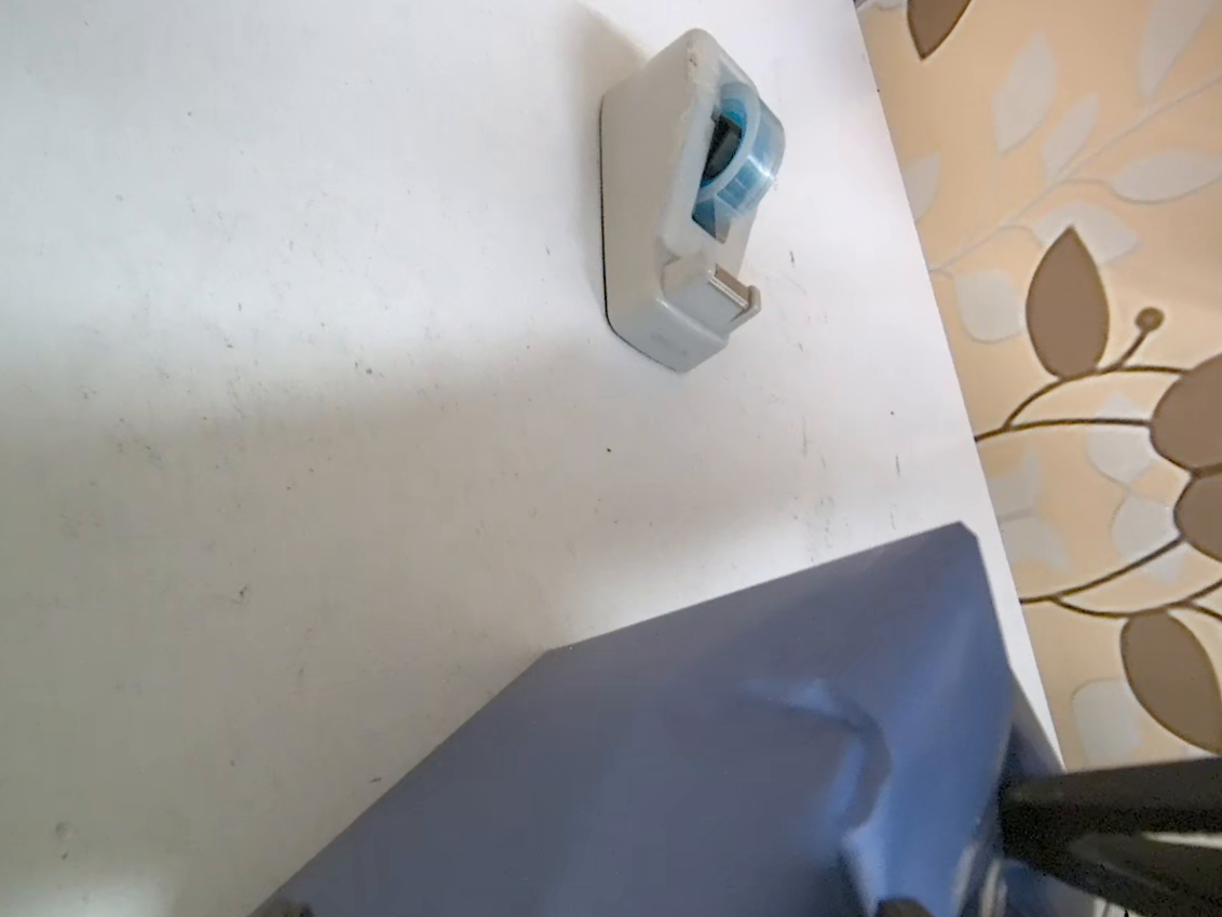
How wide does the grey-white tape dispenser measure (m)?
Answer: 0.064 meters.
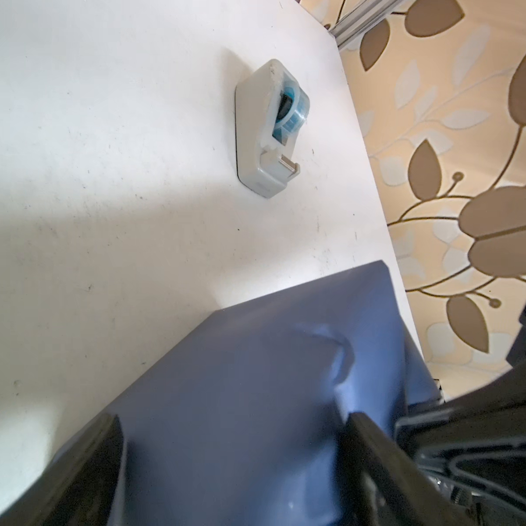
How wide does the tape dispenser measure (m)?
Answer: 0.064 meters.
